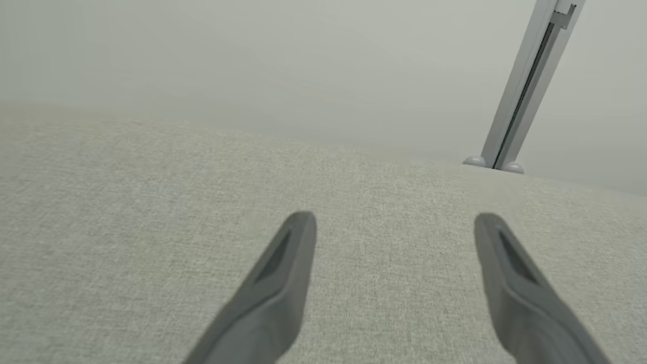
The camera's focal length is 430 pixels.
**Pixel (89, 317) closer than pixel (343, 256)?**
yep

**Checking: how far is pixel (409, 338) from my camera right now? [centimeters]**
I'd say 20.6 centimeters.

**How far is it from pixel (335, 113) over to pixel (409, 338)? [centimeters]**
Somewhere around 52.7 centimeters.

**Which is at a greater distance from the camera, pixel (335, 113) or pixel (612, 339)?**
Pixel (335, 113), it's more distant.

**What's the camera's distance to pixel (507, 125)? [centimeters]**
67.3 centimeters from the camera.

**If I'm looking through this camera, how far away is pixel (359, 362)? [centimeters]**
It's 19.3 centimeters away.

